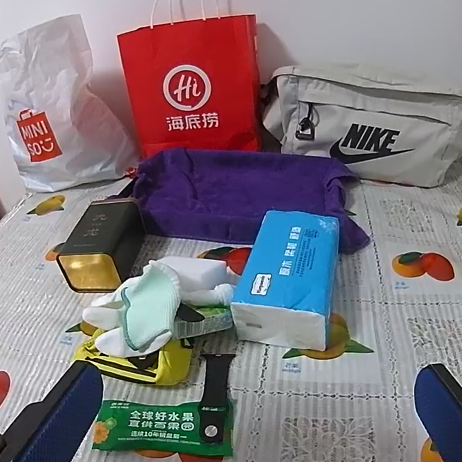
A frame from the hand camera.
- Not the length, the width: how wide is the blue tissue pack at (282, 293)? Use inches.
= 3.4
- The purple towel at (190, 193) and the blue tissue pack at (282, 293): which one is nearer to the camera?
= blue tissue pack
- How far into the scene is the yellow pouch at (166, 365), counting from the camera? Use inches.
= 12.2
